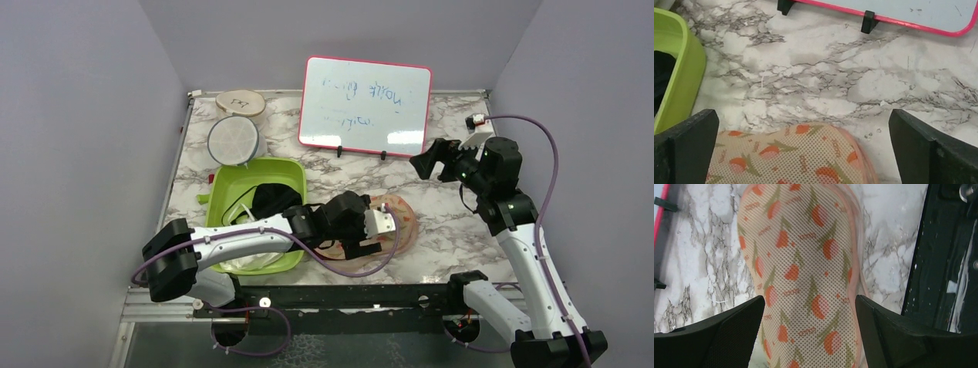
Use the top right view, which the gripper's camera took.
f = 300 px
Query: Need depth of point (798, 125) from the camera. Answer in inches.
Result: 15.6
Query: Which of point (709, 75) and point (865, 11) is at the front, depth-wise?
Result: point (865, 11)
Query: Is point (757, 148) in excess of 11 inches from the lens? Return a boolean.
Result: true
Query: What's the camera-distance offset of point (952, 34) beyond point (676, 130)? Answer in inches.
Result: 9.8
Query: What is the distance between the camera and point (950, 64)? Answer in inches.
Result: 15.1
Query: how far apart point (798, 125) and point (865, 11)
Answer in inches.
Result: 7.0
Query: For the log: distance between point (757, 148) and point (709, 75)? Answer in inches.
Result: 7.5
